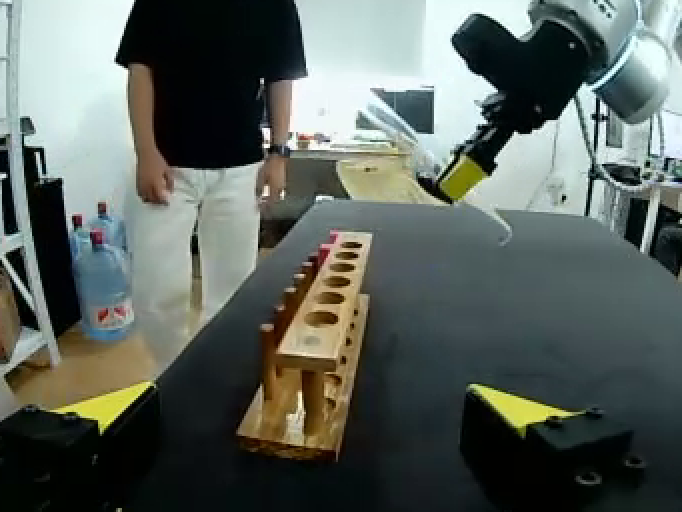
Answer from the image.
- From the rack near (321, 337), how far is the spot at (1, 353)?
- Roughly 1.494 meters.
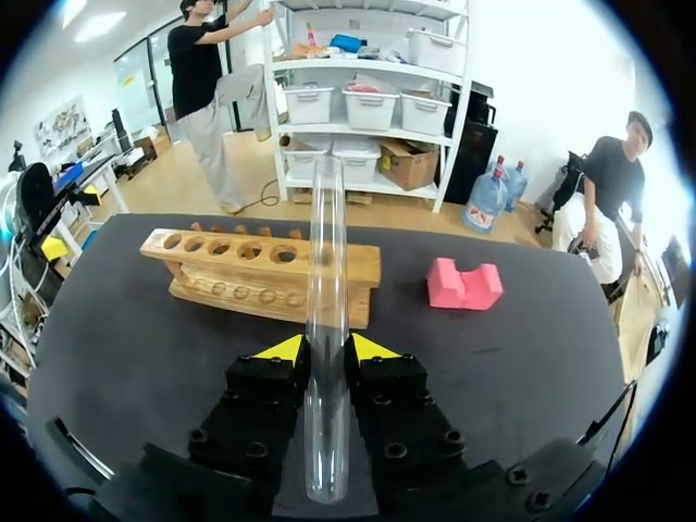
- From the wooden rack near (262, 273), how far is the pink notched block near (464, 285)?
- Roughly 0.218 meters.
